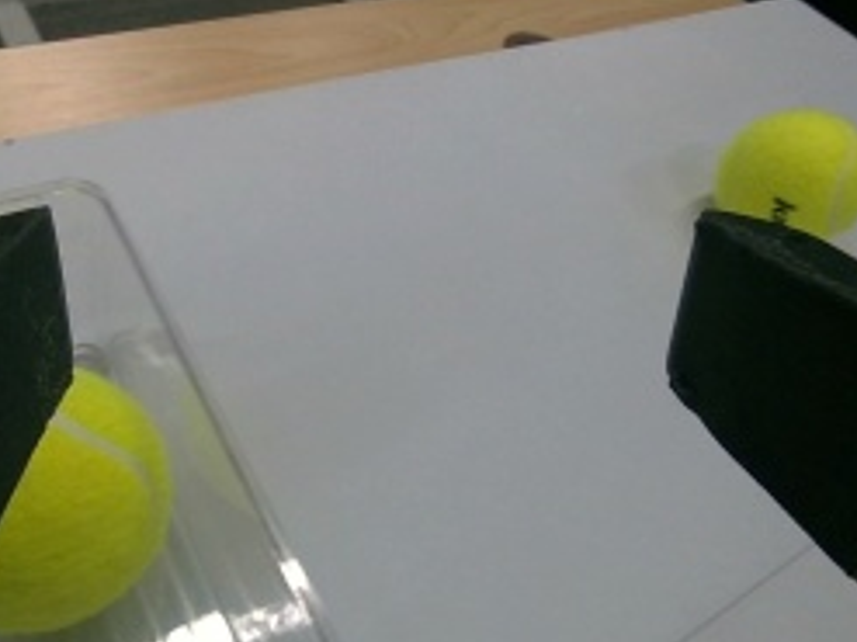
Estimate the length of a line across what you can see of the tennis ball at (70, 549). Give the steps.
Actual size ≈ 6.0 cm
Opposite edges: (25, 634), (144, 411)
Apparent size = √((144 - 25)² + (634 - 411)²) = 253 px
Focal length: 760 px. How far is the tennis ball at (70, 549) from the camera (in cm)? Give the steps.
Distance = focal length × actual size / apparent size = 760 × 6.0 / 253 = 18.0 cm
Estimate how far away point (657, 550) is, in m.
0.257
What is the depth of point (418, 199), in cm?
35.4
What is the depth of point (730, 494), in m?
0.278
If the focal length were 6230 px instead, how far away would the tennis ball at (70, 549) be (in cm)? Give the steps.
Distance = focal length × actual size / apparent size = 6230 × 6.0 / 253 = 147.7 cm
